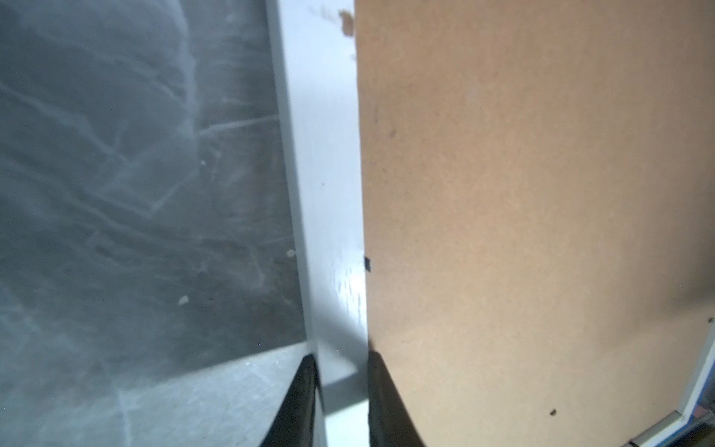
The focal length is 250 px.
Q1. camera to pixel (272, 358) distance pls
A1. around 10.3 cm

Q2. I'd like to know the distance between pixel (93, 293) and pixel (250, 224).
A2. around 5.1 cm

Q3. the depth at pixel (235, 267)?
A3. around 8.9 cm

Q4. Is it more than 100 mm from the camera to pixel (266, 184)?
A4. nope

